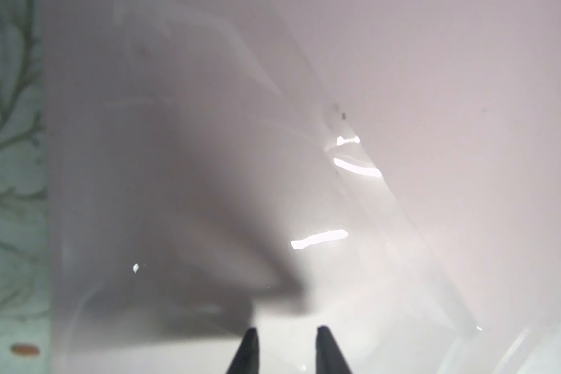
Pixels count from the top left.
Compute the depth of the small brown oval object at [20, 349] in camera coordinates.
8.6 centimetres
